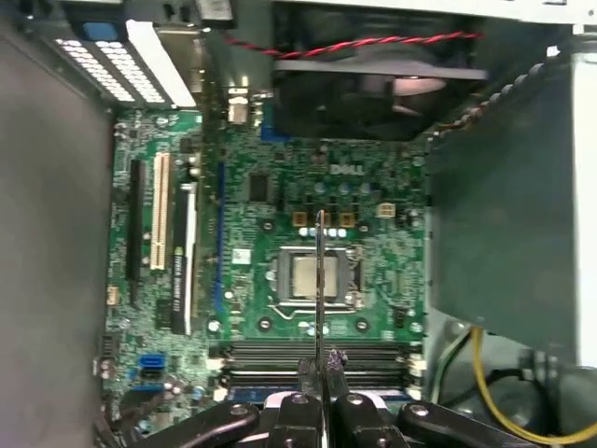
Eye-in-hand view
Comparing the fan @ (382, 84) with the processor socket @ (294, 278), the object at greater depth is the processor socket.
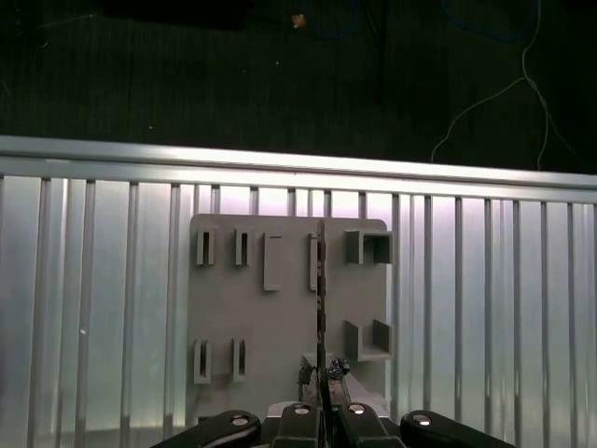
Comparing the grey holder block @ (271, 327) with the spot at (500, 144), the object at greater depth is the spot at (500, 144).
